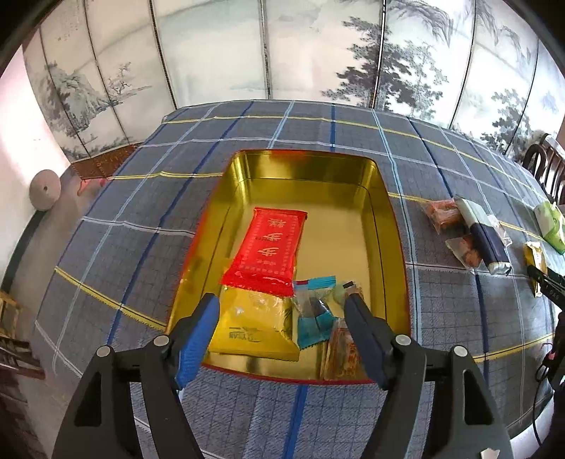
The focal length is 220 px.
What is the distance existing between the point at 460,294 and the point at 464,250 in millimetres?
53

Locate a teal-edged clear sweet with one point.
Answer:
[314, 307]

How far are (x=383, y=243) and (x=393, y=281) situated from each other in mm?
49

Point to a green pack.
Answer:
[551, 222]

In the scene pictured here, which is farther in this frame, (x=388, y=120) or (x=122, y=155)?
(x=122, y=155)

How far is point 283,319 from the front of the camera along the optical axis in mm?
164

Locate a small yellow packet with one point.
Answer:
(534,257)

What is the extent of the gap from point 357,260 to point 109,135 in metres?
1.65

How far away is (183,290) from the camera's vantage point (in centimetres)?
15.3

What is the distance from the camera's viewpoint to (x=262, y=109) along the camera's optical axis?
44.2cm

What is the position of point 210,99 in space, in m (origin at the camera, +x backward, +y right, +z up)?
(-0.866, -0.350, 0.690)

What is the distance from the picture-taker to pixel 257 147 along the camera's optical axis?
0.34 meters

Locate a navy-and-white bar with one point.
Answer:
(486, 234)

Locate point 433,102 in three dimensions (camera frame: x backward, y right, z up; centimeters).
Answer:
(-69.7, 73.1, 66.4)

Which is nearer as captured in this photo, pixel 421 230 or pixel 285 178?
pixel 421 230

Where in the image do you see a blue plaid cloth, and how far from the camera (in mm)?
[141, 226], 250 mm

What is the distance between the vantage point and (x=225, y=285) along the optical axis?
17.9cm

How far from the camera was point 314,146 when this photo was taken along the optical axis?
0.33m

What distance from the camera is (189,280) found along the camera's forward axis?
16.5 centimetres

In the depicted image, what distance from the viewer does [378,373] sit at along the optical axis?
65 millimetres

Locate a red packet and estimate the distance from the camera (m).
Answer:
[268,247], 0.199 m

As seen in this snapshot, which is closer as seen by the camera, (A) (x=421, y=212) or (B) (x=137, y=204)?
(A) (x=421, y=212)

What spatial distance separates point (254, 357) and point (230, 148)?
1.042ft
